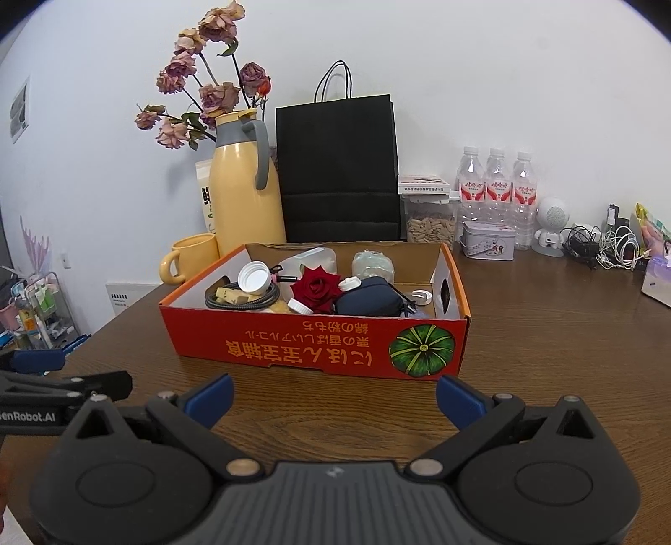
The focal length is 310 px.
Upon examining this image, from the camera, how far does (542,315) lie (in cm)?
36.8

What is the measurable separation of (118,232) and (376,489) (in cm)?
128.2

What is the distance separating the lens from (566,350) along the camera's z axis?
0.295 meters

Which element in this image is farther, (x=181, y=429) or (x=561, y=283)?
(x=561, y=283)

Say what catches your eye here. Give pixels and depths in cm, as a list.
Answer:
- dark blue pouch (369, 298): 31.7 cm
- white cap (254, 277): 37.1 cm
- orange cardboard box (319, 342): 28.7 cm
- black paper bag (338, 168): 59.4 cm
- yellow thermos jug (245, 193): 51.4 cm

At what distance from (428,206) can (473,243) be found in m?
0.113

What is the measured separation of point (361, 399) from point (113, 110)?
1.215m

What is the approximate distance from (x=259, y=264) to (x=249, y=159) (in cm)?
25.0

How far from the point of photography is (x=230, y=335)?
30.7 cm

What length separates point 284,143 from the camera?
59.8 centimetres

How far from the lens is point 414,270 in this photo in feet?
1.535

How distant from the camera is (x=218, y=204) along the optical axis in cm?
53.2

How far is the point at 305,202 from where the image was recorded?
641mm

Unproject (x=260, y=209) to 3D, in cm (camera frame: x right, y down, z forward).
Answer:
(-13.7, -16.8, 53.6)

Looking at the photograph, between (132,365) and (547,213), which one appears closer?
(132,365)

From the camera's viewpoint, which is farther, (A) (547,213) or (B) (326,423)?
(A) (547,213)

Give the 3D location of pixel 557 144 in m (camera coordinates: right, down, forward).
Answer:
(0.516, -0.369, 0.521)

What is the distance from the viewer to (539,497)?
0.131 feet
